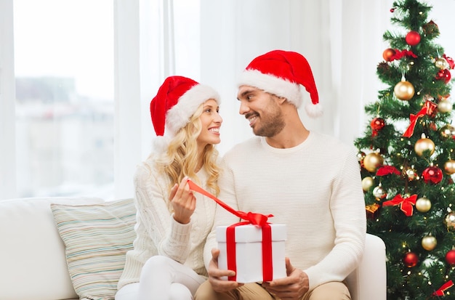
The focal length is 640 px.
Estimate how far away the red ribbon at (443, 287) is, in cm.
297.3
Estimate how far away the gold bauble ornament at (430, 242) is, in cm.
300.0
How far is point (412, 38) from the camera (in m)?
3.00
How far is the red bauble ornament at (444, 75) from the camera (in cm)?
302.9
